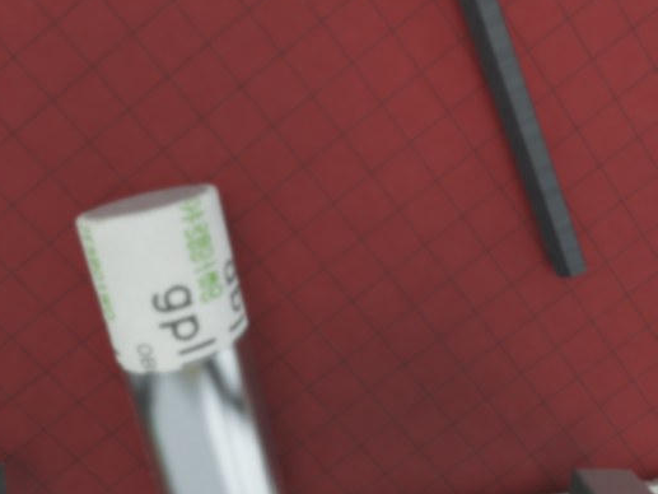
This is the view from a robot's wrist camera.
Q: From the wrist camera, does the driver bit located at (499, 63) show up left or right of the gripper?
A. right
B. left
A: A
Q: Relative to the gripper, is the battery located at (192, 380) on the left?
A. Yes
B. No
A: A
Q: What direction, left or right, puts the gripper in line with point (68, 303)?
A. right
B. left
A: B
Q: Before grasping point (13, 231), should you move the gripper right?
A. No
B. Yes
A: A
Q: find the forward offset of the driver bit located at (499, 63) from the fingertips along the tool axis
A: 1.0 cm
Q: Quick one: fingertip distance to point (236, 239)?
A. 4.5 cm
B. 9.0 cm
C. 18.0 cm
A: A
